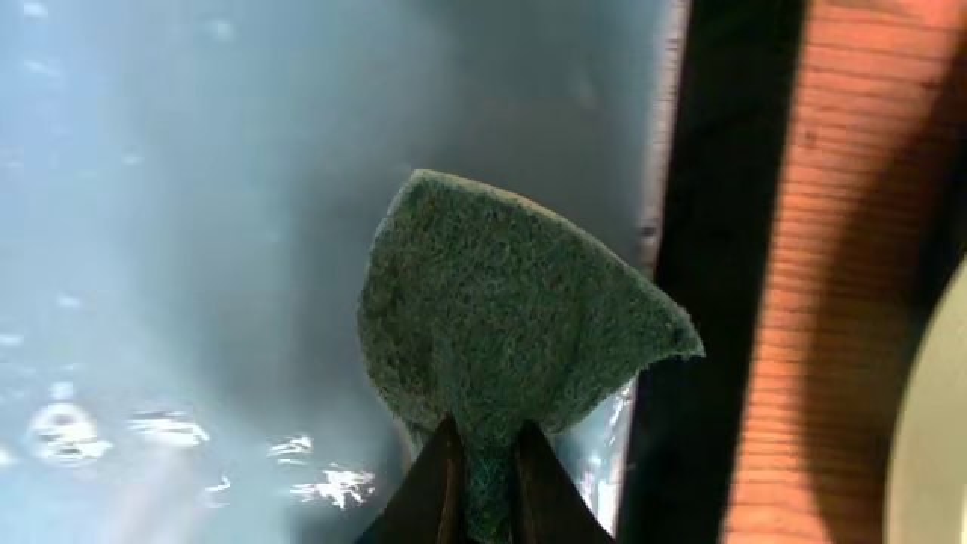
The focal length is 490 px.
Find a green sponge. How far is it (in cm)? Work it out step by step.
Position in the image: (506, 324)
Edges: (381, 222), (576, 422)
Apparent span = √((576 − 381)² + (422 − 222)²) = 279 px
Real span ≈ 5.0 cm
Distance = focal length × real span / apparent span = 490 × 5.0 / 279 = 8.8 cm
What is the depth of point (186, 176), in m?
0.107
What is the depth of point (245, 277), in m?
0.110
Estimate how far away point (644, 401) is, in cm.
12.2
